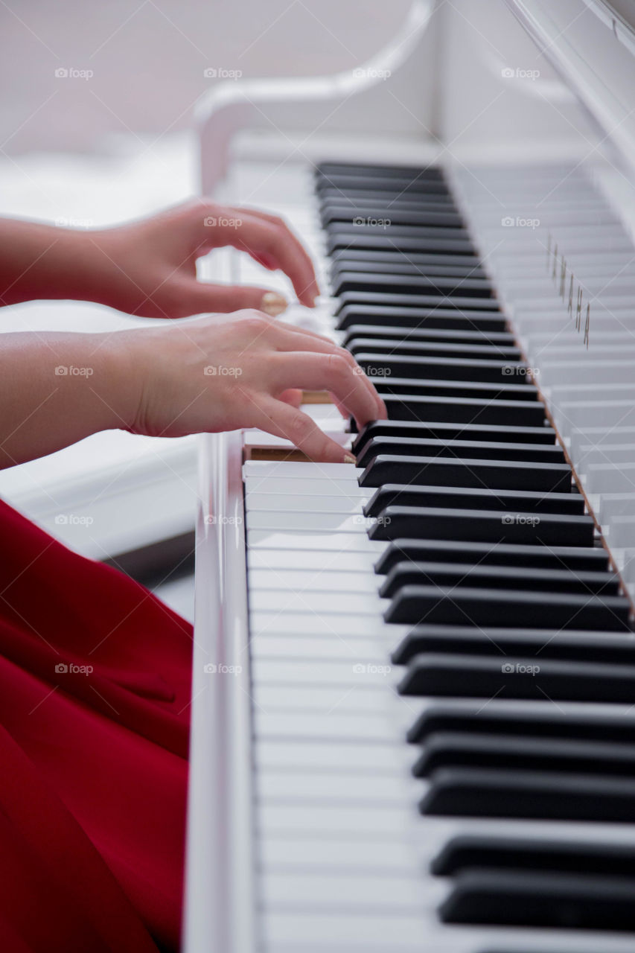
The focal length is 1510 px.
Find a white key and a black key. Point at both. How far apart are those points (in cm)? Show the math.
White key: at (314, 581), depth ≈ 60.1 cm
Black key: at (508, 609), depth ≈ 57.0 cm
Difference in the image plane ≈ 7.4 cm
Depth difference = 60.1 - 57.0 = 3.1 cm
Straight-line distance = sqrt(difference in the image plane^2 + depth difference^2) = sqrt(7.4^2 + 3.1^2) = 8.0 cm
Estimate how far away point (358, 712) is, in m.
0.539
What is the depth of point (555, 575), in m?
0.588
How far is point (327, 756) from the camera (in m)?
0.525
